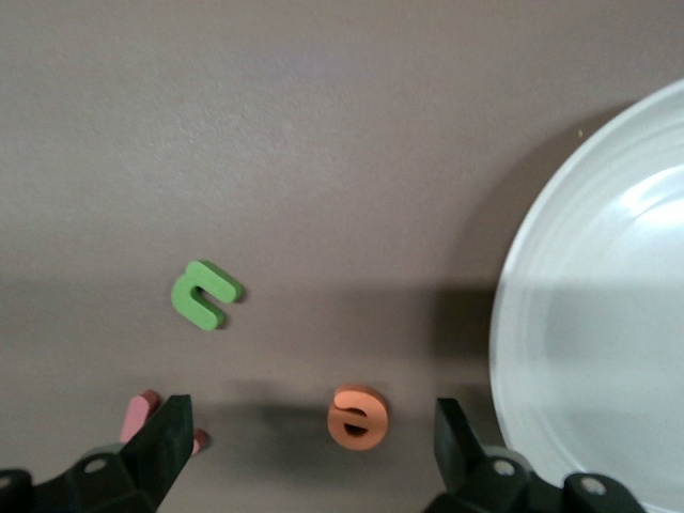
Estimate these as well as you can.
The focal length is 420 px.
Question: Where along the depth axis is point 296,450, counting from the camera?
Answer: Somewhere near 0.182 meters.

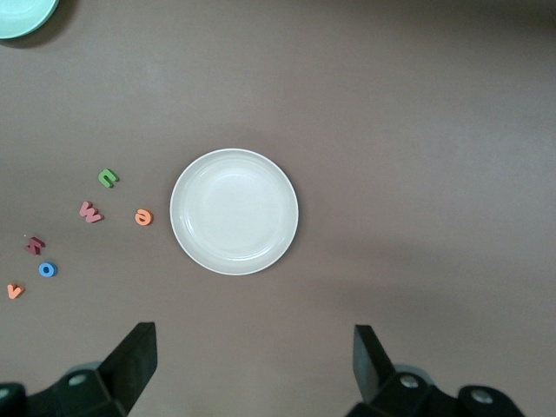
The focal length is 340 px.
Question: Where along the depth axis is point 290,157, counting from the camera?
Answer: Somewhere near 0.525 meters.

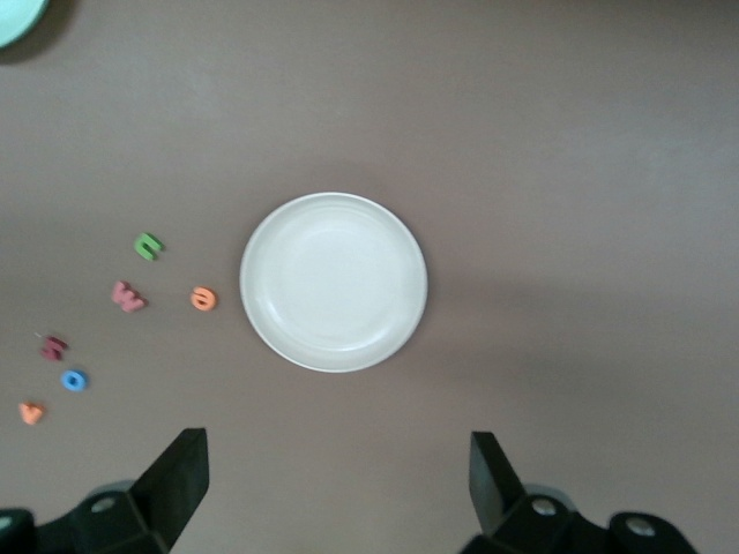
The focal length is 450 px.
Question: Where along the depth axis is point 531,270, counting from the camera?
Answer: Somewhere near 0.498 meters.

